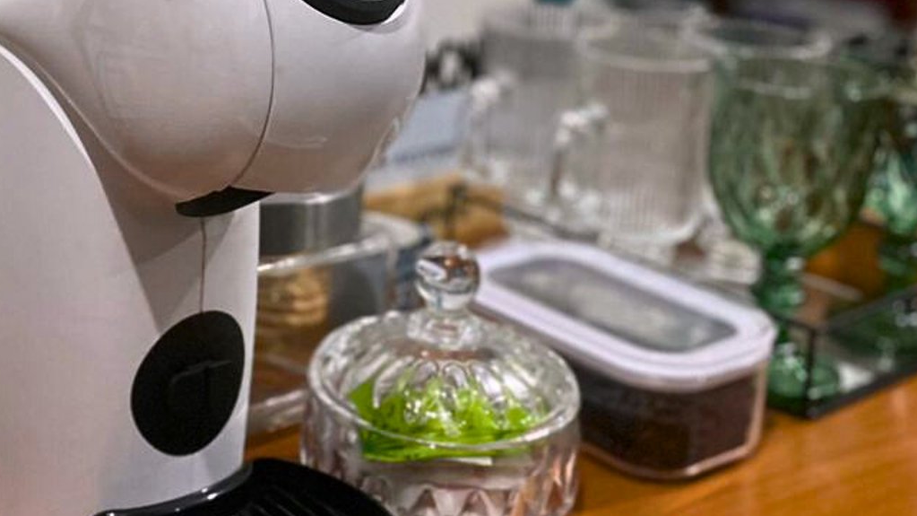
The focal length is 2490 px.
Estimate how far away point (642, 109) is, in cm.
133.3
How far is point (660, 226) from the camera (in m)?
1.348
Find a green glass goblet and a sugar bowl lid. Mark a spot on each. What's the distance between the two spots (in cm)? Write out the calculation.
Green glass goblet: at (792, 180), depth ≈ 120.9 cm
Sugar bowl lid: at (444, 373), depth ≈ 105.1 cm
Offset across the image ≈ 19.5 cm
Depth offset = 120.9 - 105.1 = 15.8 cm
Distance = sqrt(offset across the image^2 + depth offset^2) = sqrt(19.5^2 + 15.8^2) = 25.1 cm
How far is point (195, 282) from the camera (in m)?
1.001
